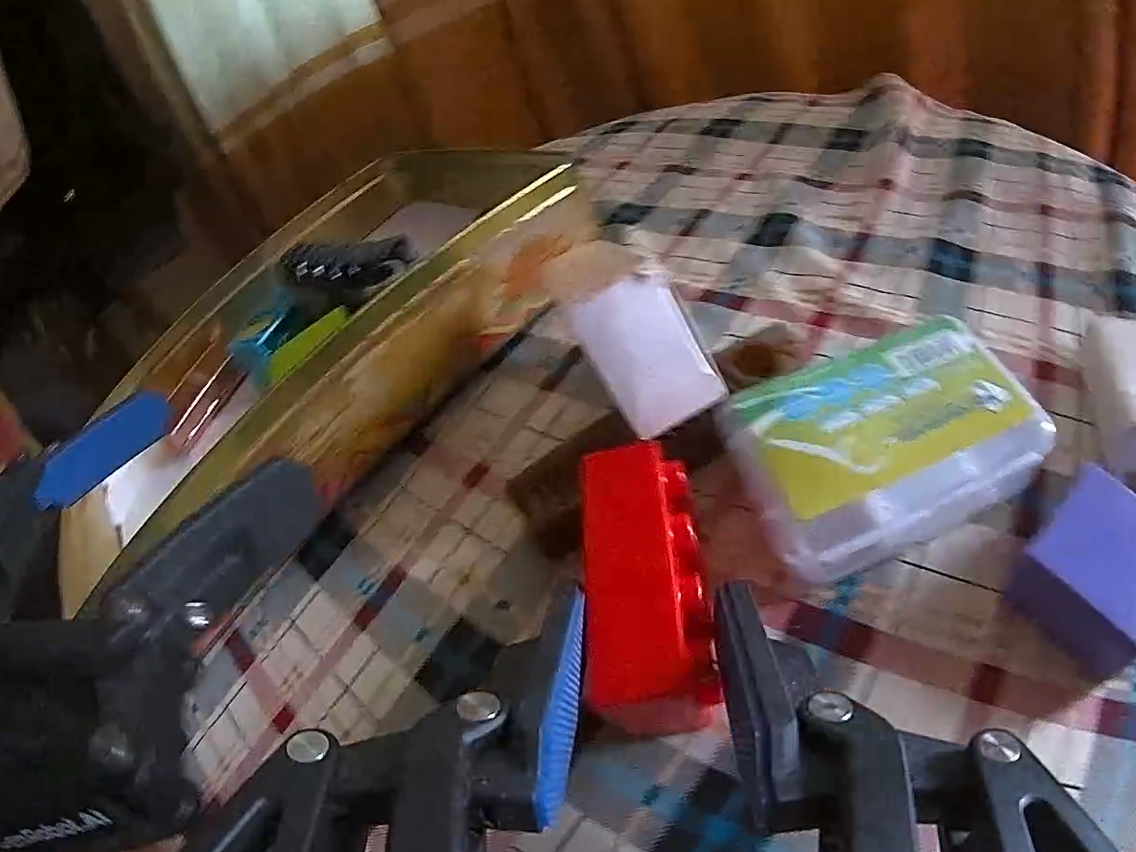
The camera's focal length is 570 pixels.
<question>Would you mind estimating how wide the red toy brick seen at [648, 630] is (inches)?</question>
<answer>About 1.0 inches, judging by the image.</answer>
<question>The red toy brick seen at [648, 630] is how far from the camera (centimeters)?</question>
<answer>Roughly 10.7 centimeters from the viewpoint.</answer>
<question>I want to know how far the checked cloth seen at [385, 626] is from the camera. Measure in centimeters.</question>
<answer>The depth is 15.9 centimeters.</answer>
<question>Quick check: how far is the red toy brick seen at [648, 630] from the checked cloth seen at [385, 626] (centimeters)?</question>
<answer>It comes to 9.8 centimeters.</answer>
